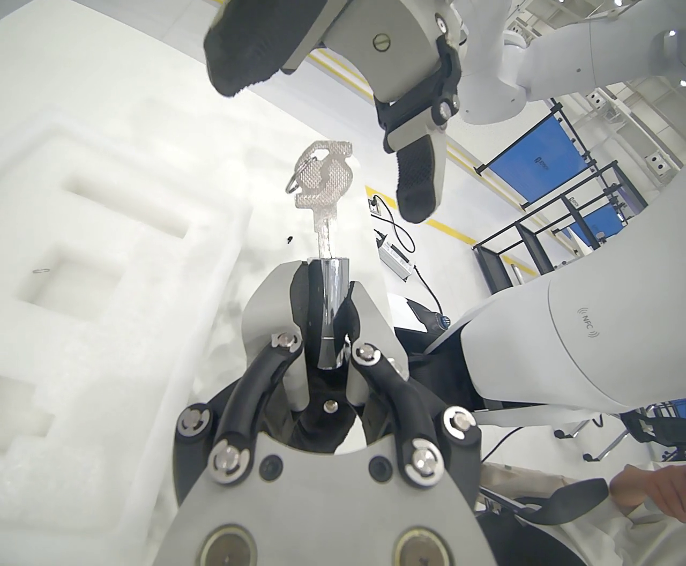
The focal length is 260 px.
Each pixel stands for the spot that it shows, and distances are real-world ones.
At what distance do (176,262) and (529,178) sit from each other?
4.610 metres

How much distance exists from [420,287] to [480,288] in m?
0.811

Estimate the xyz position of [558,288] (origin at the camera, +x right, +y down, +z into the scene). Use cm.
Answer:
(32.8, 0.1, 34.8)

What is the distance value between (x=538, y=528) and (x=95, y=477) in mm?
734

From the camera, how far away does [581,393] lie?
1.030 feet

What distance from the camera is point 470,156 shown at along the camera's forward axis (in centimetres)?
339.9

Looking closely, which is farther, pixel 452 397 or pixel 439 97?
pixel 452 397

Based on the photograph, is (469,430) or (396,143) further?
(396,143)

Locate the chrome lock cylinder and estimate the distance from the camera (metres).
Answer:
(332,316), 0.106 metres

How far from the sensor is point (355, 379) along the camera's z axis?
0.273ft

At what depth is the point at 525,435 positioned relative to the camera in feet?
5.240

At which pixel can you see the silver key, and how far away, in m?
[321, 182], 0.108 m

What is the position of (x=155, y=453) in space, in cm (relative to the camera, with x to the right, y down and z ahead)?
(-10.8, 10.4, 15.2)

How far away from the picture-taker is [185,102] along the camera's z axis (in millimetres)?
364

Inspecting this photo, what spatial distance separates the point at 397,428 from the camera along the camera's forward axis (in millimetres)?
64

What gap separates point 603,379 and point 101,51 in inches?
31.14

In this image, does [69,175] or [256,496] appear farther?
[69,175]

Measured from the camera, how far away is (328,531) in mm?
47

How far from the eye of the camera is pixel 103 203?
215 millimetres
